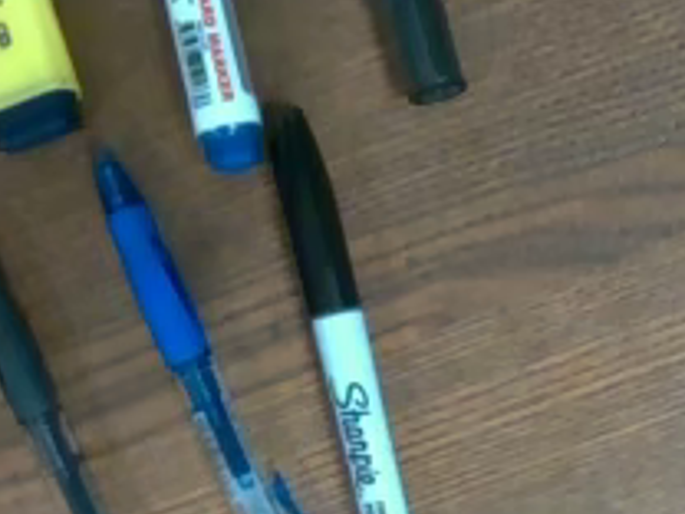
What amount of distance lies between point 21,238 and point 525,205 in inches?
5.06

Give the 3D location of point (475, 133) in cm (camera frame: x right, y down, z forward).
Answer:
(3.4, -3.0, 26.2)

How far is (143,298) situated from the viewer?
269 millimetres

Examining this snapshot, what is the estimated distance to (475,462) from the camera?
259 mm

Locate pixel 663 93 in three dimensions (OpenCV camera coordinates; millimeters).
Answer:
(78, -40, 252)

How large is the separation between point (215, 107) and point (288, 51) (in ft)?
0.09

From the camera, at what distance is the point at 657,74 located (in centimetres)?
25.2

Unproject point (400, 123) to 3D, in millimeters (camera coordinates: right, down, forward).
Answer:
(15, -33, 266)

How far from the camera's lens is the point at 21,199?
287mm

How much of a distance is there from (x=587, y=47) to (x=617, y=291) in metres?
0.06

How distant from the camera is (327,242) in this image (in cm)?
25.8

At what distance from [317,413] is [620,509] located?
0.255 ft

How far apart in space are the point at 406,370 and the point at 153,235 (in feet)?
0.23

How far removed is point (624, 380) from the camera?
25.1 cm

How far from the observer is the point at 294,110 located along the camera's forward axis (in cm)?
26.3

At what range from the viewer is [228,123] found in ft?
0.85

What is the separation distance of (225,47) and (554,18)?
0.08 metres

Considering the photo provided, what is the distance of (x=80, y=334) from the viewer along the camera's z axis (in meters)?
0.28
